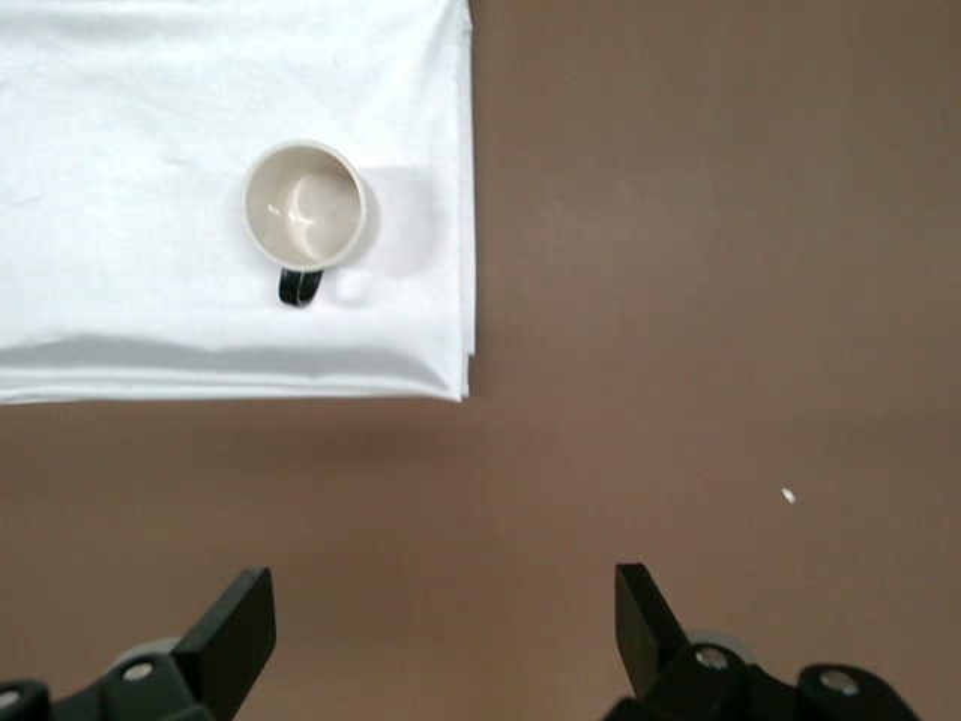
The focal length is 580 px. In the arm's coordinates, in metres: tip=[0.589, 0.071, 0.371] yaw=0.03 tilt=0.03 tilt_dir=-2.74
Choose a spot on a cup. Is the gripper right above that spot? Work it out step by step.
Cup: pixel (308, 202)
Where the gripper would land: (481, 375)
Offset right in the picture ≈ -0.151 m
Offset up in the picture ≈ 0.159 m
Picture right, in the arm's axes = (cos(yaw), sin(yaw)) = (cos(0.03), sin(0.03)) = (1.000, 0.030)
Picture up, in the arm's axes = (-sin(yaw), cos(yaw)) = (-0.030, 1.000)
Move = offset right × picture right + offset up × picture up = -0.151 × (1.000, 0.030) + 0.159 × (-0.030, 1.000) = (-0.156, 0.154) m
Goal = tip + move = (0.589, 0.071) + (-0.156, 0.154) = (0.433, 0.225) m
Length of the move = √((-0.156)² + 0.154²) = 0.219 m
Lined up (within 0.02 m)? 0.219 ≥ 0.02, so no
